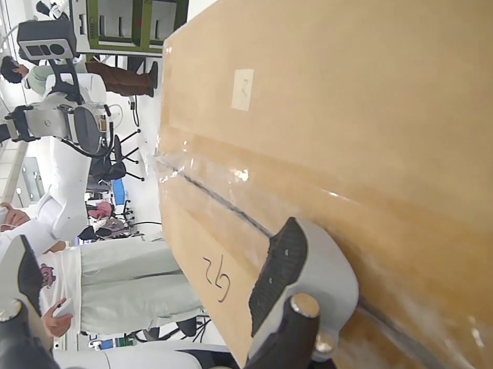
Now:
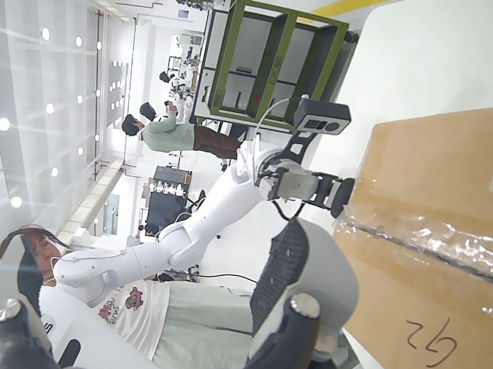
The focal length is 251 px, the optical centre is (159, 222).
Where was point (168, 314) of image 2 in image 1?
[84, 281]
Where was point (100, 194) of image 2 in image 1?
[13, 161]
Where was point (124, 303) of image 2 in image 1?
hidden
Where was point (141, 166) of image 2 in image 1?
hidden
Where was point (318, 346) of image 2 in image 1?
on the gripper
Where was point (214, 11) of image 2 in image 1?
out of view
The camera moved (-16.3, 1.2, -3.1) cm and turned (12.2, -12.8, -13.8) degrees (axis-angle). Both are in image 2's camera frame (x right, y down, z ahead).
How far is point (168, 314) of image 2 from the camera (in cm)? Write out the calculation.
Same point in image 1: (84, 281)
Lens distortion: small
Corrected for the turn = (84, 281) rotated by (-12.2, 12.8, 13.8) degrees = (120, 323)
Shift in x = 120 - 168 = -48 px
Pixels from centre = 120 - 159 = -39 px
Depth = (focal length · move right - pixels from centre · move ahead) / shift = (251 · (-16.3) - (-39) · (-3.1)) / (-48) = (-4091.3 - 120.9) / (-48) = -4212.2 / (-48) = 87.8 cm
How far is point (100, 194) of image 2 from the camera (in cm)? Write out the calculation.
Same point in image 1: (13, 161)
Lens distortion: small
Corrected for the turn = (13, 161) rotated by (-12.2, 12.8, 13.8) degrees = (94, 196)
Shift in x = 94 - 100 = -6 px, too small to triangulate
Depth by eye ≈ 592.5 cm
